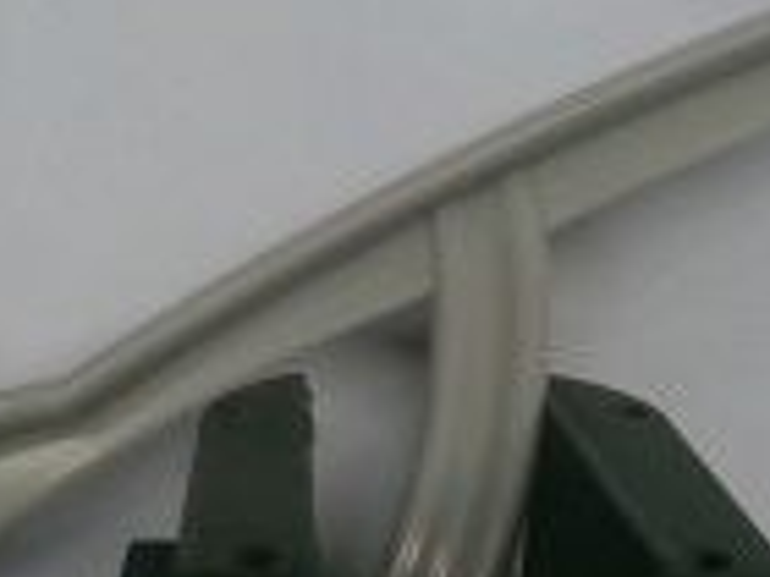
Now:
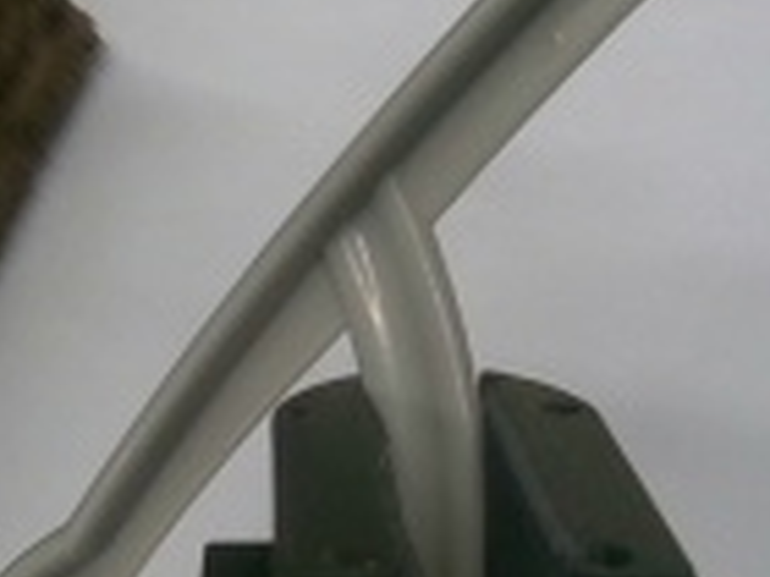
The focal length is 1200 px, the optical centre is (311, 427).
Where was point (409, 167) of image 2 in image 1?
moved
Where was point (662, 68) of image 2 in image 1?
out of view
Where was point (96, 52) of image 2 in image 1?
out of view
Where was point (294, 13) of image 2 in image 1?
out of view
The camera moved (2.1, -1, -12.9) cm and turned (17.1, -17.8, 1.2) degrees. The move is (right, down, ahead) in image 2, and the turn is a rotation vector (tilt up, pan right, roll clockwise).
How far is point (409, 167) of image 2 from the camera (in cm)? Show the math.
In image 1: it moved, so can't triangulate
Depth ≈ 9.5 cm
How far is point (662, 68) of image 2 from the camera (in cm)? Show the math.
In image 1: out of view, so can't triangulate
Depth ≈ 26.3 cm
